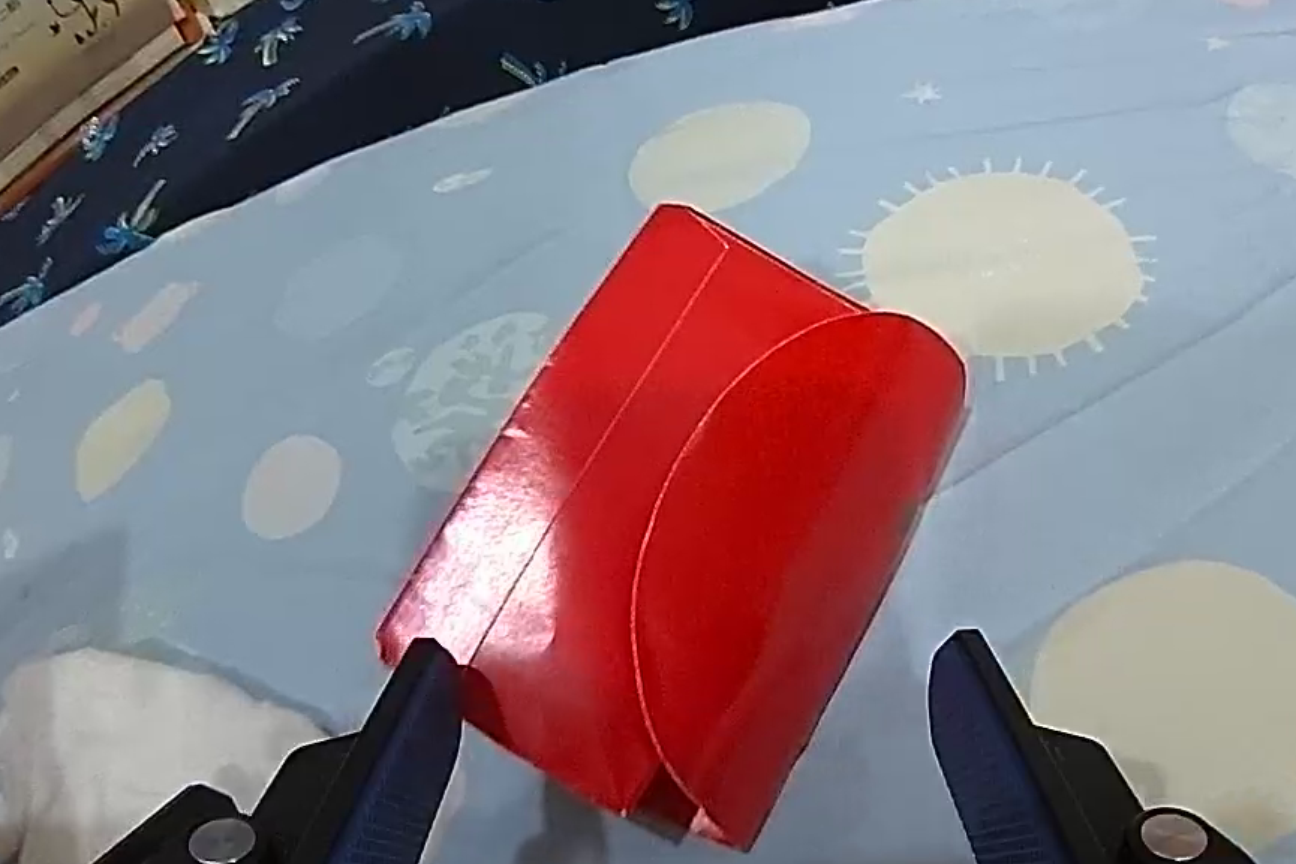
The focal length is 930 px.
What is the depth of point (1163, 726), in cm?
12.5
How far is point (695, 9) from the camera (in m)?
0.55
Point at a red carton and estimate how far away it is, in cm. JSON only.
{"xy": [659, 571], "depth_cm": 12.6}
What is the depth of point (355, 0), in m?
0.52
